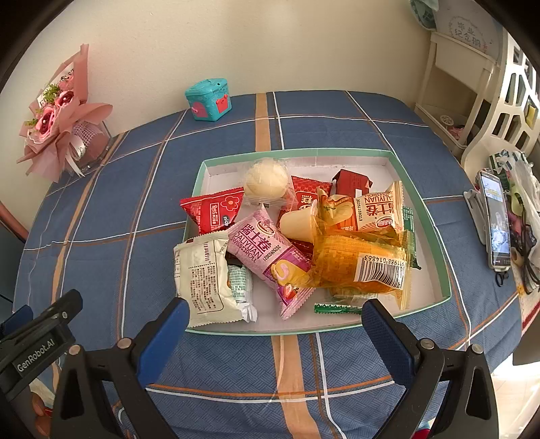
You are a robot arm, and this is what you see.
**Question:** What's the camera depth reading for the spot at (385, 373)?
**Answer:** 0.154 m

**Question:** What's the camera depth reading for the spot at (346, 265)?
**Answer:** 0.153 m

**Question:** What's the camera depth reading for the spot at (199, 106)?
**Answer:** 0.360 m

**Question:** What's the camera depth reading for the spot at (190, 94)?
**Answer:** 0.332 m

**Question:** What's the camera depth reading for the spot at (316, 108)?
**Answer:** 0.384 m

